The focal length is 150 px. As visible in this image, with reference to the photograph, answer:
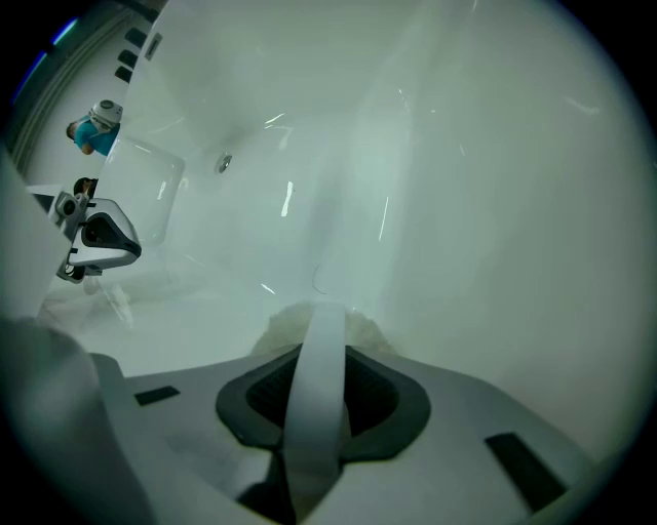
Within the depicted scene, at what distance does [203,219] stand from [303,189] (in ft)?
1.302

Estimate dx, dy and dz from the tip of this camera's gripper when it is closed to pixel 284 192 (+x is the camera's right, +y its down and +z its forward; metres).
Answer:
(-0.088, -0.214, 0.192)

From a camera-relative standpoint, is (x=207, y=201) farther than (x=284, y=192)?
Yes

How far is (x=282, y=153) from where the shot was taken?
1.053ft

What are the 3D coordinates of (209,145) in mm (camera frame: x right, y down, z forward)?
(-476, -493, 423)

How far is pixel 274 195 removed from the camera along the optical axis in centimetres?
30.8

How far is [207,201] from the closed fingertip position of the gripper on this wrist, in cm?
59.9

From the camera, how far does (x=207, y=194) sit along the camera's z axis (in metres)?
0.436

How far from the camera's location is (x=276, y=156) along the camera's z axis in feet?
1.076

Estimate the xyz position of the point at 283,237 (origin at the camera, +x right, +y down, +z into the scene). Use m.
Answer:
(-0.088, -0.060, 0.284)

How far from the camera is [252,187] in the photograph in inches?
13.65

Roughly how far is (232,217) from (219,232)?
0.197 feet

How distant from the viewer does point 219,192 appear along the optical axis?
16.07 inches

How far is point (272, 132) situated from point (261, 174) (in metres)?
0.145

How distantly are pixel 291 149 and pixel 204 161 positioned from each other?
492 millimetres

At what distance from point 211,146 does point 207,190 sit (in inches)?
7.94

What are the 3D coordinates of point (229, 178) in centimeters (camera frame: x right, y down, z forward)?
(-31.4, -28.2, 39.4)

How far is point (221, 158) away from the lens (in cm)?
42.9

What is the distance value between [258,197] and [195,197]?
16.21 inches

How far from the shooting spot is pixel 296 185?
290 mm

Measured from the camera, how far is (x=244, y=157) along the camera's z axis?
0.378m
